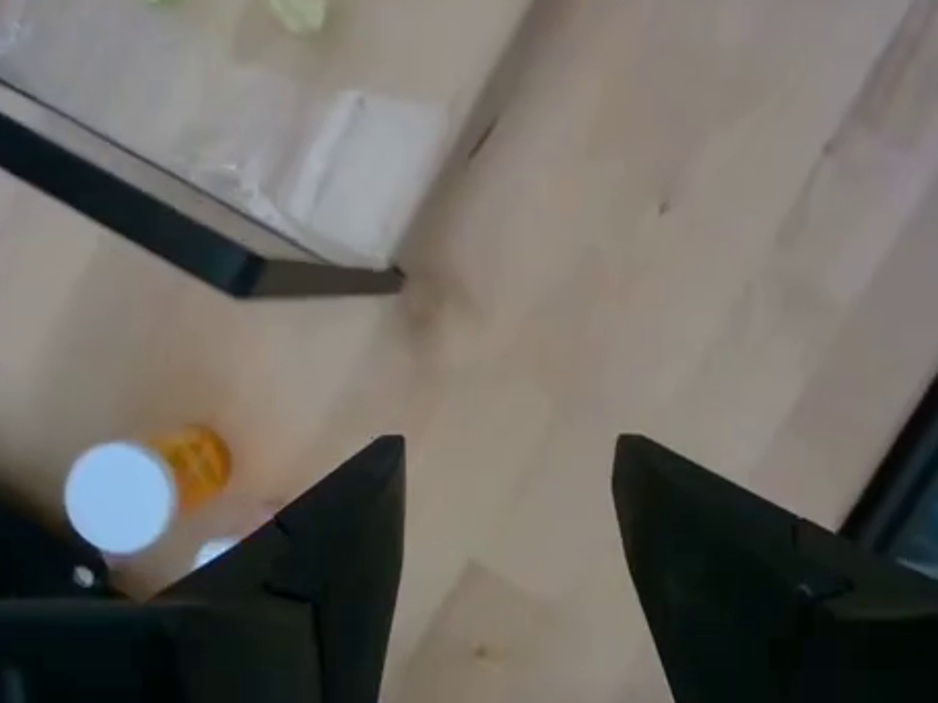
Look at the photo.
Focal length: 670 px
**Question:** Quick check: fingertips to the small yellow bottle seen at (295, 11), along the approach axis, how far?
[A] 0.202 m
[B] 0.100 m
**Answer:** A

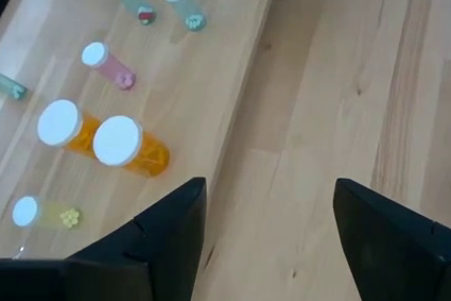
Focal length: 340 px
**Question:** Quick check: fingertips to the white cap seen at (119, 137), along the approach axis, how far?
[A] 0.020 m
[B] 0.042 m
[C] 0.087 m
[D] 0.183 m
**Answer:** D

